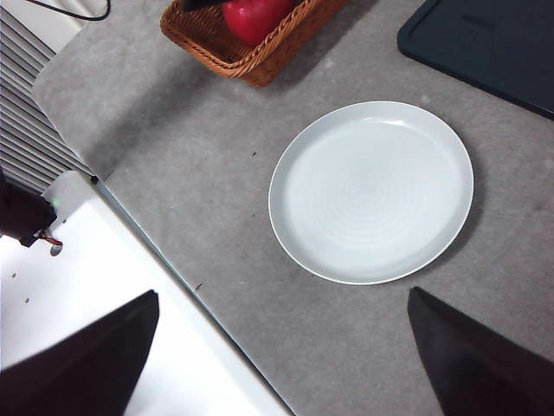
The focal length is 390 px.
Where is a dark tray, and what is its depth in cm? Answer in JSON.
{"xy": [491, 43], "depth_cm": 38.3}
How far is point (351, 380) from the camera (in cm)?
31.6
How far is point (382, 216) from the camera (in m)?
0.357
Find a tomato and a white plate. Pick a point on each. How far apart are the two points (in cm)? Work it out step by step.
Tomato: at (251, 19), depth ~ 45.2 cm
White plate: at (372, 185), depth ~ 37.2 cm
Offset across the image ~ 23.1 cm
Depth offset = 45.2 - 37.2 = 8.0 cm
Straight-line distance = sqrt(offset across the image**2 + depth offset**2) = sqrt(23.1**2 + 8.0**2) = 24.4 cm
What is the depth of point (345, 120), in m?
0.404
